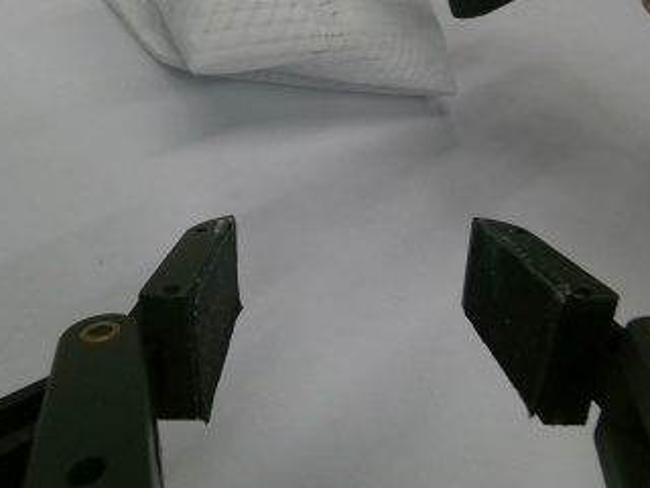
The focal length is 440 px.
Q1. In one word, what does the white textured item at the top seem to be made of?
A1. Fabric

Q2. How far does the camera sit from the point at (362, 297)?
A2. Around 17.9 cm.

Q3. Along the viewing direction, how far away is the cloth near (305, 39)?
A3. It's roughly 17.5 cm from the lens.

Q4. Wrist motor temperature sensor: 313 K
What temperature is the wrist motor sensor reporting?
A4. 313 K

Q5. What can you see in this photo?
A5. Black gripper jaws, a white textured cloth-like item, and part of a dark object

Q6. The point at (523, 466) vs the point at (39, 308): how much deeper into the scene is the first?
A6. 3.5 cm farther.

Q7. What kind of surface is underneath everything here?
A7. A plain, pale white surface

